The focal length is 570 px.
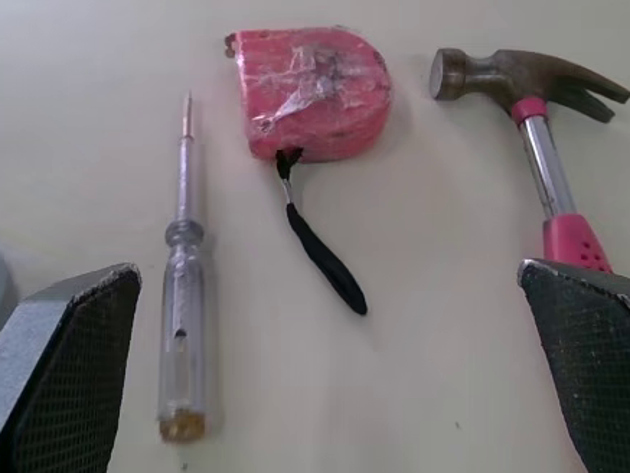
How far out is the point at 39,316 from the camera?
6.9cm

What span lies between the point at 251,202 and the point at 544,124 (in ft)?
0.37

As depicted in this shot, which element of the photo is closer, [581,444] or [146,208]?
[581,444]

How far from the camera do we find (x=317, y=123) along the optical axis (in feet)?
0.66

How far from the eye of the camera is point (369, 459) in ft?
0.53

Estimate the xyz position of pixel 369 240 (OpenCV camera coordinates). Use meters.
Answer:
(0.018, 0.001, 0.195)

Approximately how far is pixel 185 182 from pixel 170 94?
1.70 inches

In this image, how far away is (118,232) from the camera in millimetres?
184

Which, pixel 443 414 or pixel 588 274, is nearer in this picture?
pixel 588 274

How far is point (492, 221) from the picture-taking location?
0.20m

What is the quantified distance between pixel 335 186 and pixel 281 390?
0.248ft

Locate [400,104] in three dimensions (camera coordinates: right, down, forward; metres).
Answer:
(0.033, -0.052, 0.226)

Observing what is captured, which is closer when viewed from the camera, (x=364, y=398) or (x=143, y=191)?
(x=364, y=398)

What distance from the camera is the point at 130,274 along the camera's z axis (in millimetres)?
96

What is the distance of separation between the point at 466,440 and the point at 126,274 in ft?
0.38

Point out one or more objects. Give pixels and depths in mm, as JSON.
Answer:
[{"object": "tape measure", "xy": [307, 91], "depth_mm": 206}, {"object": "test screwdriver", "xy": [176, 322], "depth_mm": 169}]

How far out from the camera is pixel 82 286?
0.08 metres

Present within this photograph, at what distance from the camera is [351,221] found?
198mm
